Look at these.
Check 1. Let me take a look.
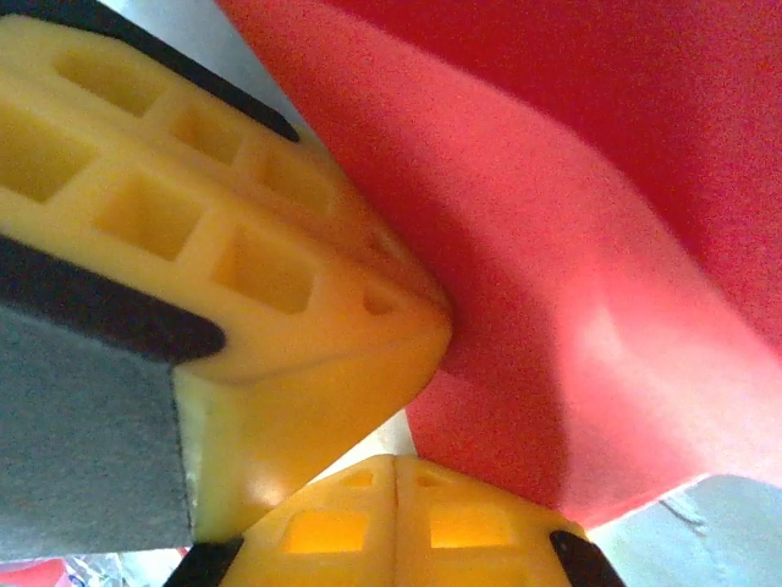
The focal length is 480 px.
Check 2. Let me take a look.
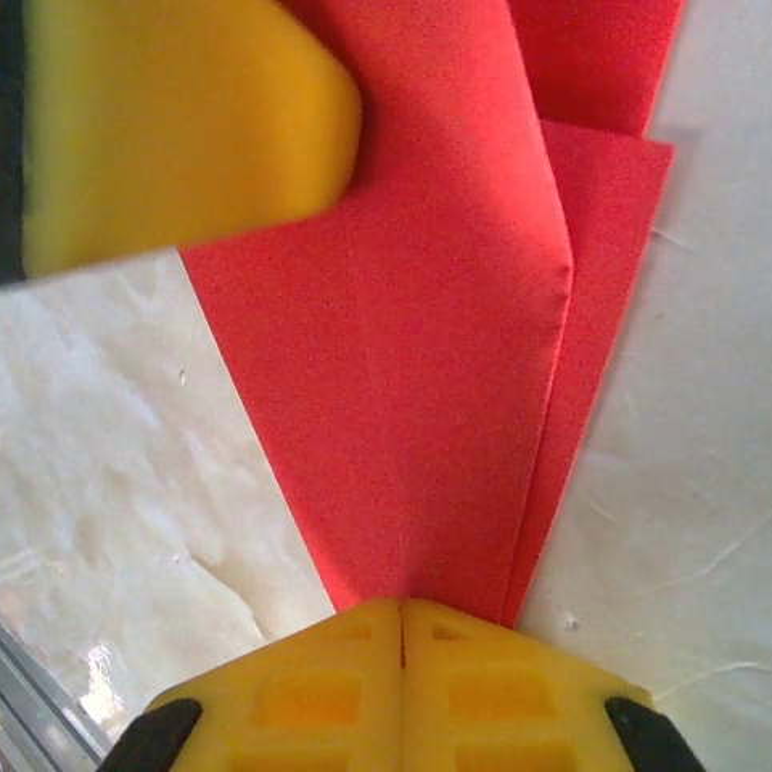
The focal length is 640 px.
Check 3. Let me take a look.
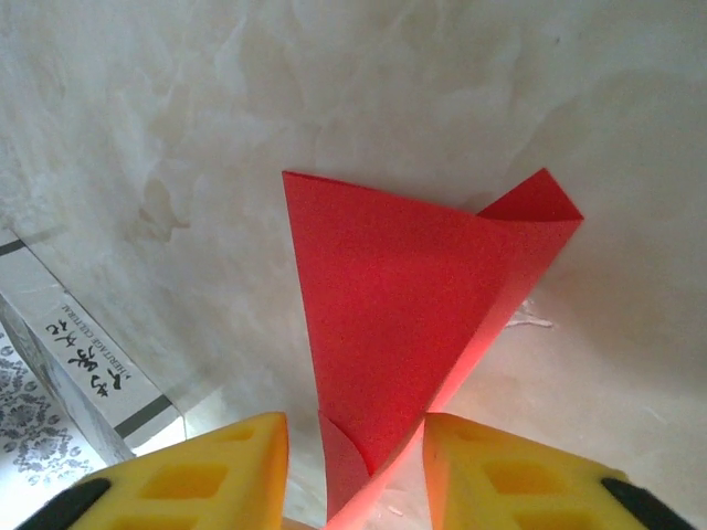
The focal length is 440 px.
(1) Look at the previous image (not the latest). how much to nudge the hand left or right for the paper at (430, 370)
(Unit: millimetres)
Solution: Should be 4 mm to the right.
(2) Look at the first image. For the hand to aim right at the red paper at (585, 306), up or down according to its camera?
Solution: I'd say up.
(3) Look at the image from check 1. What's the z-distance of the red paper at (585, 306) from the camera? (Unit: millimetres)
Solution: Roughly 55 mm.
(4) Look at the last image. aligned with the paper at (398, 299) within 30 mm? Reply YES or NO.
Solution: YES.
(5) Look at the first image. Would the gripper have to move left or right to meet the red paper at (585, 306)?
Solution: Right.
